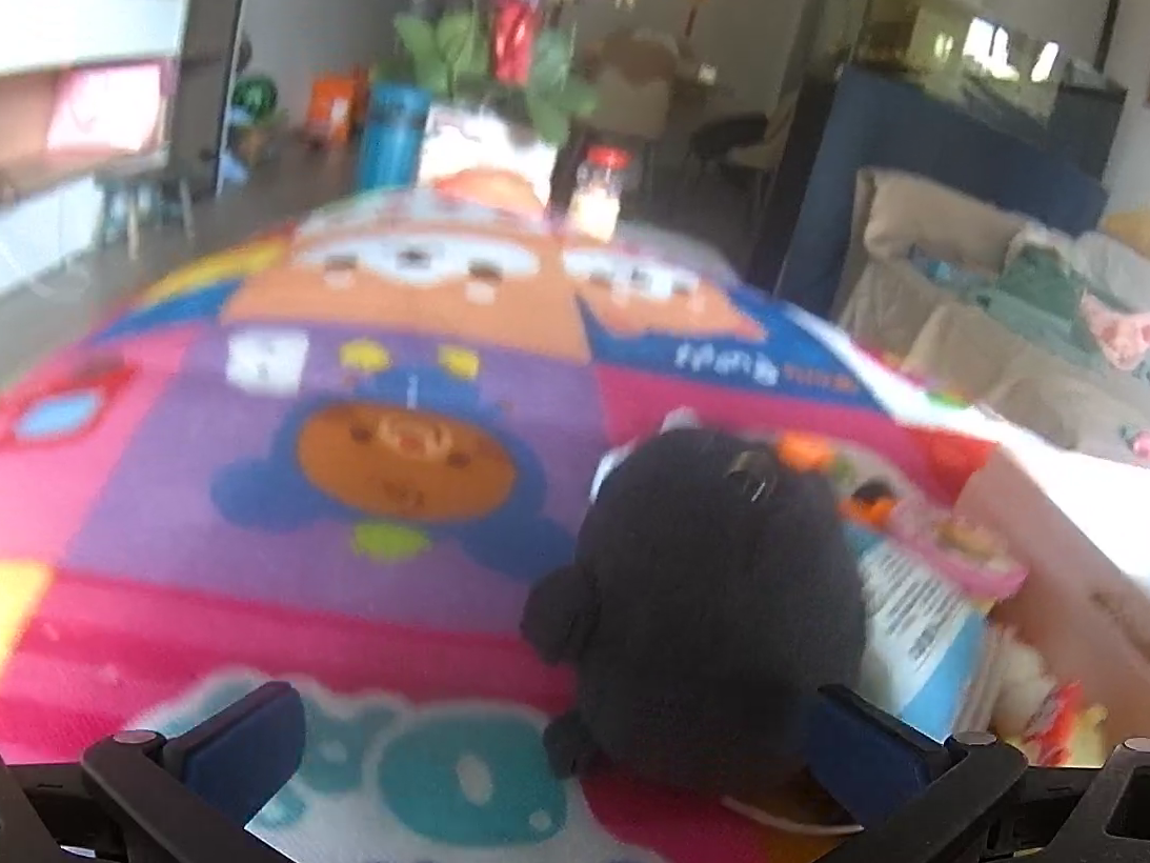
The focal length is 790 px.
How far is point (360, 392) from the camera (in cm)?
32.7
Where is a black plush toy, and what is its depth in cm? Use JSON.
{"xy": [708, 604], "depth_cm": 15.0}
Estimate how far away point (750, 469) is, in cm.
15.8
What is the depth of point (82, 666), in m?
0.171
